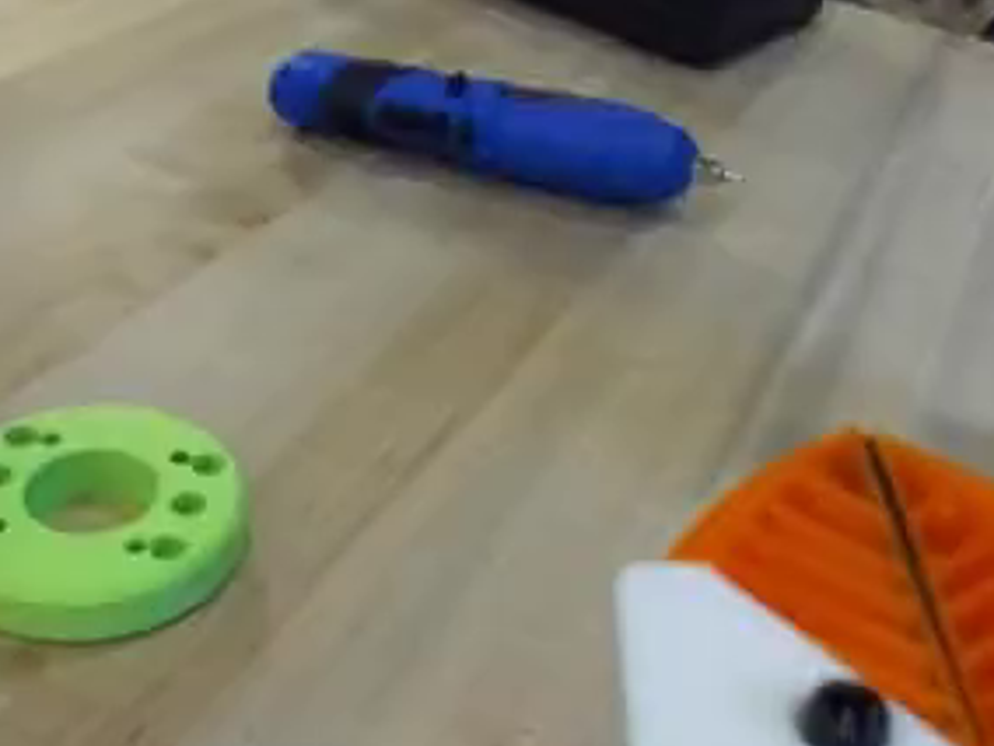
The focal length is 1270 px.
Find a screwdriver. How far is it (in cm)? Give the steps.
Position in the image: (484, 124)
Edge pixels: (487, 179), (504, 83)
Size in pixels = sqrt((504 - 487)**2 + (179 - 83)**2) = 97 px
Physical size ~ 4.5 cm
Depth = focal length * physical size / size in pixels = 1270 * 4.5 / 97 = 58.9 cm
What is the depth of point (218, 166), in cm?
59.1
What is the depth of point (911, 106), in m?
0.773
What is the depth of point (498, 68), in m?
0.729
